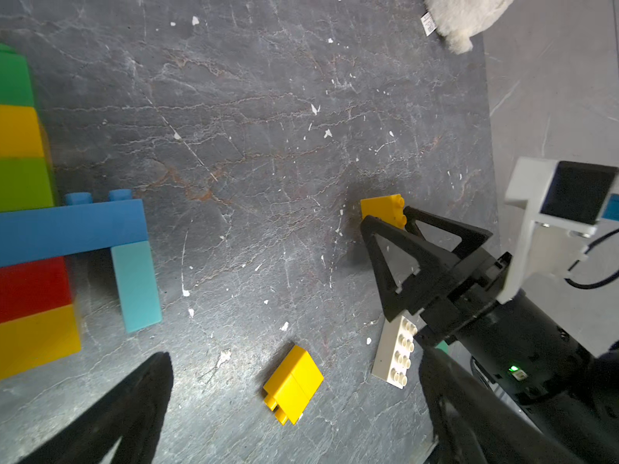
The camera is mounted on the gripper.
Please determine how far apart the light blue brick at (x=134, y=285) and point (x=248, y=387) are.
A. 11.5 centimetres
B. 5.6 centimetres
A. 11.5 centimetres
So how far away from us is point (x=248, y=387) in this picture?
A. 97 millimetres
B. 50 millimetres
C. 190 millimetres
C. 190 millimetres
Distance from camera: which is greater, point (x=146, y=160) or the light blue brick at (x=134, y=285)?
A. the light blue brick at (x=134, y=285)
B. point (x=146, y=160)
B. point (x=146, y=160)
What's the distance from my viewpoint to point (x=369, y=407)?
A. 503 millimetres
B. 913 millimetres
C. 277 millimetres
C. 277 millimetres
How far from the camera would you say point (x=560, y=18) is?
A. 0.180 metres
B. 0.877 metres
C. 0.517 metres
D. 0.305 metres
C. 0.517 metres
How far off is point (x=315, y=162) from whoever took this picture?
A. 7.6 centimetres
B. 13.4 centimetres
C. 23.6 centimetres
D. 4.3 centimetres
C. 23.6 centimetres
